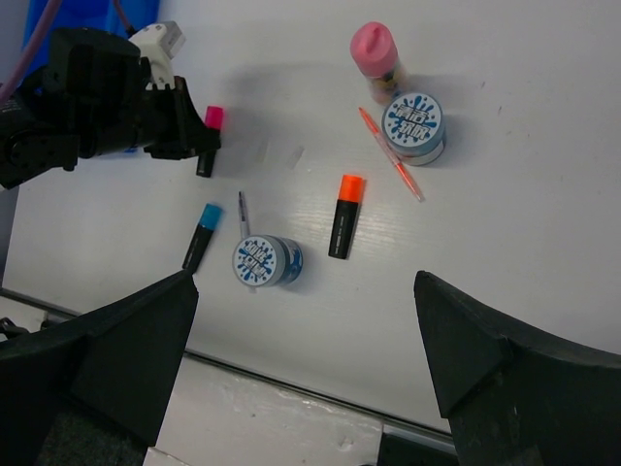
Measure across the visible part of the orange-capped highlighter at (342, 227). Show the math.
True size ≈ 10.4 cm
Edges: (336, 258), (355, 176)
Size in pixels = √((355 − 336)² + (258 − 176)²) = 84 px
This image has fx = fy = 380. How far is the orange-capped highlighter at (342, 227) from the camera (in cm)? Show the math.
Depth = focal length × true size ÷ size in pixels = 380 × 10.4 ÷ 84 = 47.0 cm
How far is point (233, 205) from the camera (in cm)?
55.2
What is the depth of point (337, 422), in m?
0.47
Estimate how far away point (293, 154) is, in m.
0.52
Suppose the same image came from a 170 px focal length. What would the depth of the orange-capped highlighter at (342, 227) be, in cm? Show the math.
Depth = focal length × true size ÷ size in pixels = 170 × 10.4 ÷ 84 = 21.0 cm
